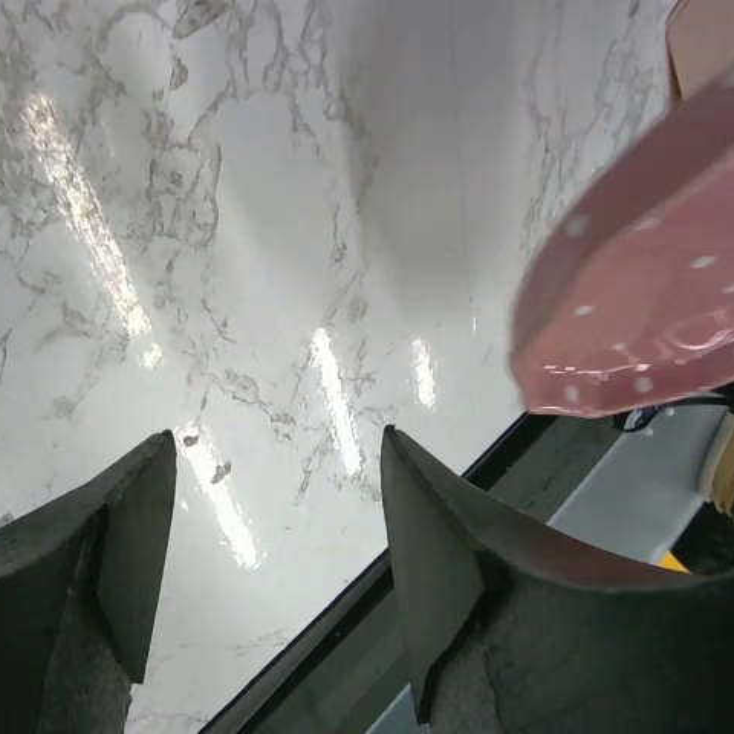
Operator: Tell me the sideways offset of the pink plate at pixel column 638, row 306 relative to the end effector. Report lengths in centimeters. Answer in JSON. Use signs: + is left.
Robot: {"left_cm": -10.1}
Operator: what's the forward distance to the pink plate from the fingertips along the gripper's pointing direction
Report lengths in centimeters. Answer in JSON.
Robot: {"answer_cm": 3.8}
